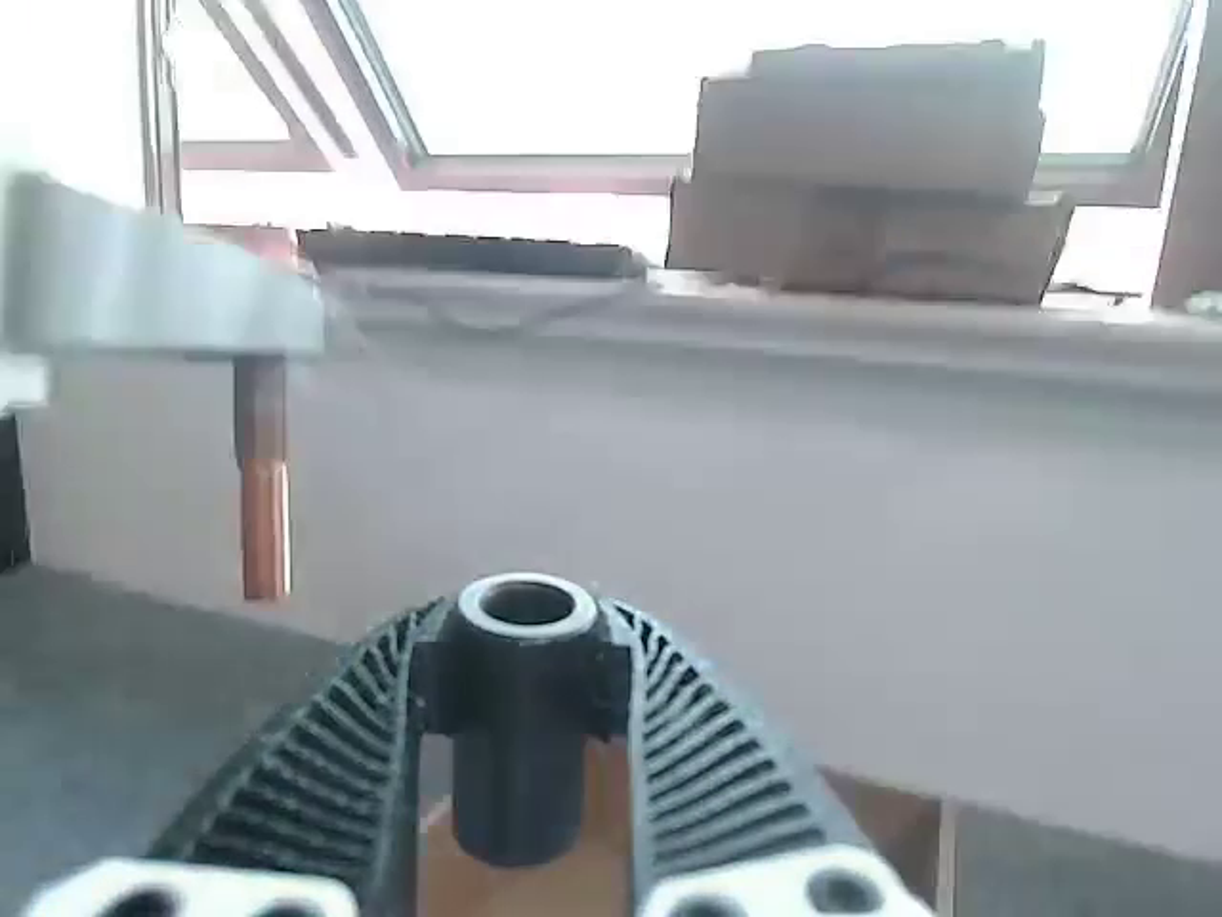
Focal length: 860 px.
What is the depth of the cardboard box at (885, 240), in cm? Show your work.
Actual size ≈ 14.9 cm
Endpoints: (670, 228), (1059, 251)
Apparent size = sqrt((1059 - 670)^2 + (251 - 228)^2) = 390 px
Distance = focal length * actual size / apparent size = 860 * 14.9 / 390 = 32.9 cm
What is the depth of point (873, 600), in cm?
44.5
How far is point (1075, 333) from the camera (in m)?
0.320
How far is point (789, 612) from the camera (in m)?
0.465
